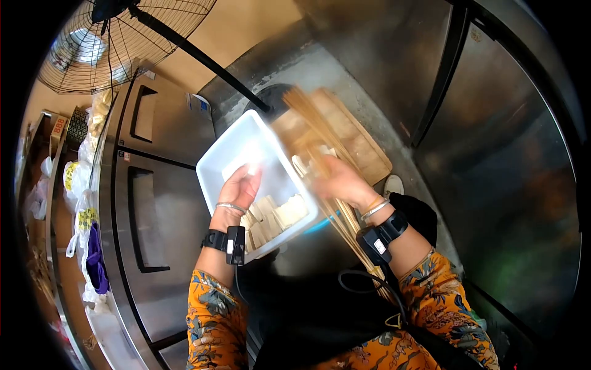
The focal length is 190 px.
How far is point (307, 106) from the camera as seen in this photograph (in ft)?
1.73

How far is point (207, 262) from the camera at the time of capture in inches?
11.44

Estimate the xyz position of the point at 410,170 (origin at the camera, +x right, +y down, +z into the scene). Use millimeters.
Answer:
(485, -88, 757)

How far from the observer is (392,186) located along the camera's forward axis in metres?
0.73

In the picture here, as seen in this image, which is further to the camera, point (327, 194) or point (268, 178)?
point (268, 178)

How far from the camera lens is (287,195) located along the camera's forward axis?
0.53 m

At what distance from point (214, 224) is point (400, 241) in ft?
1.09

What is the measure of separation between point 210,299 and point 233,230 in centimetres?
13.4

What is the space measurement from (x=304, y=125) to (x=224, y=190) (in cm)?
30.9

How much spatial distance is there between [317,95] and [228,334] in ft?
2.06

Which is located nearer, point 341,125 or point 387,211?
point 387,211

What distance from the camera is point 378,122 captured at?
84.4 cm

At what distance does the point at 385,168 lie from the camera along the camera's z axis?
1.479 feet

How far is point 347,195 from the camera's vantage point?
314mm

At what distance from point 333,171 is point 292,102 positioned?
1.101 ft

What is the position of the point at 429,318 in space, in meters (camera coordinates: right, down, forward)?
(0.175, 0.178, 0.172)

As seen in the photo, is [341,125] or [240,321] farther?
[341,125]

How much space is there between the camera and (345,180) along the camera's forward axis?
311mm

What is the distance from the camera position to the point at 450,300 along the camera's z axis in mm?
172

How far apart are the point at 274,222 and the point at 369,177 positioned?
0.854ft

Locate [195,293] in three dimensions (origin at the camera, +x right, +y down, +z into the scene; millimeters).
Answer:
(-186, 179, 253)
